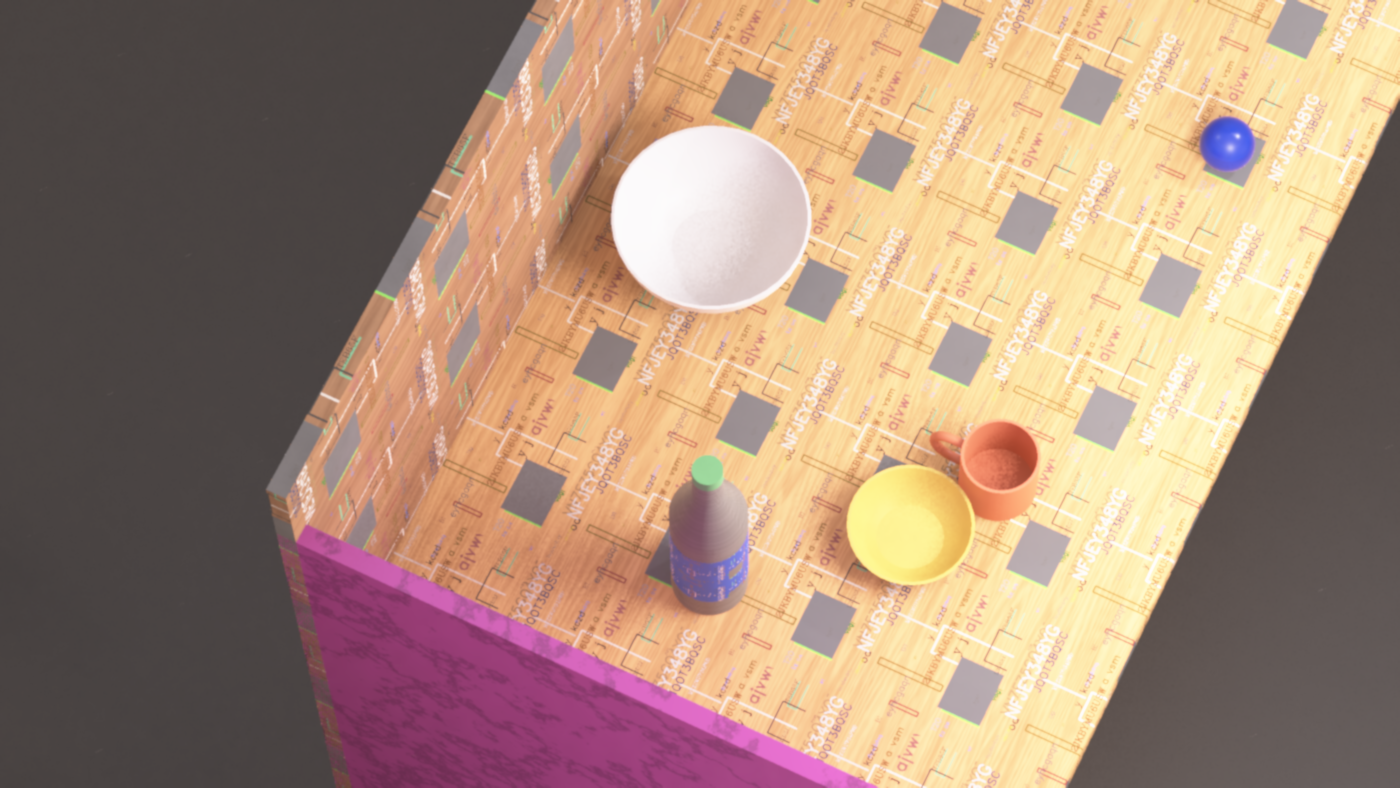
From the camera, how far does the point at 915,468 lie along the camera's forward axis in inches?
208.68

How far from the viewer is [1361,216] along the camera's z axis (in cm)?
639.8

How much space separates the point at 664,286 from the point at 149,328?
1143 millimetres

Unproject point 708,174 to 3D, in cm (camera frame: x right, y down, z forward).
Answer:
(0.9, -22.1, 543.6)

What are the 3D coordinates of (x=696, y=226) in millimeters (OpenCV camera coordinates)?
(-4, -169, 5436)

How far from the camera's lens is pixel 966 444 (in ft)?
17.293

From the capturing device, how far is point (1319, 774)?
6.142 m

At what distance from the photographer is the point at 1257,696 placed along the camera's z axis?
617.7cm

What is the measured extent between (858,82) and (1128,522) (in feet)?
1.790

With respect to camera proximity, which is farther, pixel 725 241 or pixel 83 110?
pixel 83 110

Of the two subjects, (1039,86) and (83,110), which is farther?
(83,110)

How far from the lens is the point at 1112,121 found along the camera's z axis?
17.976 feet

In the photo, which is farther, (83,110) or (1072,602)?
(83,110)

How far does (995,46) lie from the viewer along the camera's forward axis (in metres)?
5.511

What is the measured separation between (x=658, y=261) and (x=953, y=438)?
0.366 metres

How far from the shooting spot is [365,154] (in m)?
6.439

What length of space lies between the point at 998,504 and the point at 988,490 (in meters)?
0.033
